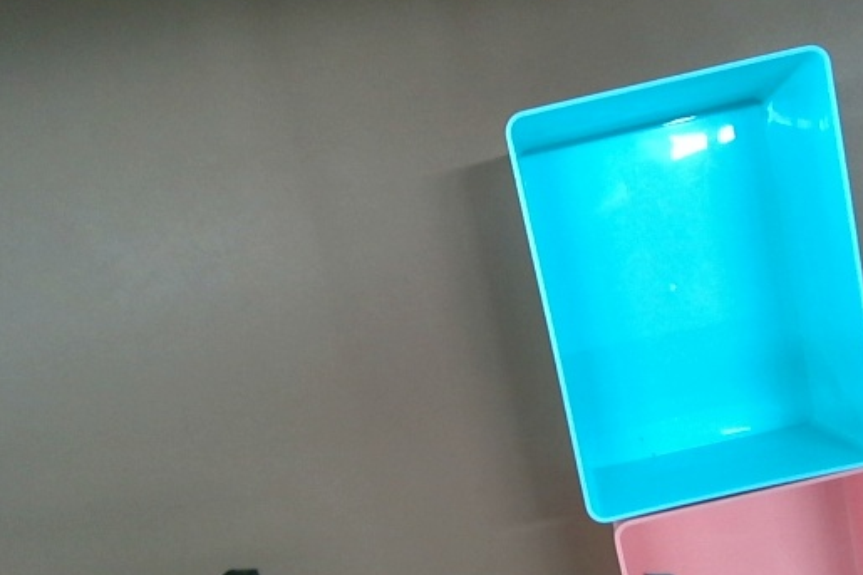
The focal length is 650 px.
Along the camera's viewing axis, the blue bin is 579 mm out.
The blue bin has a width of 254 mm.
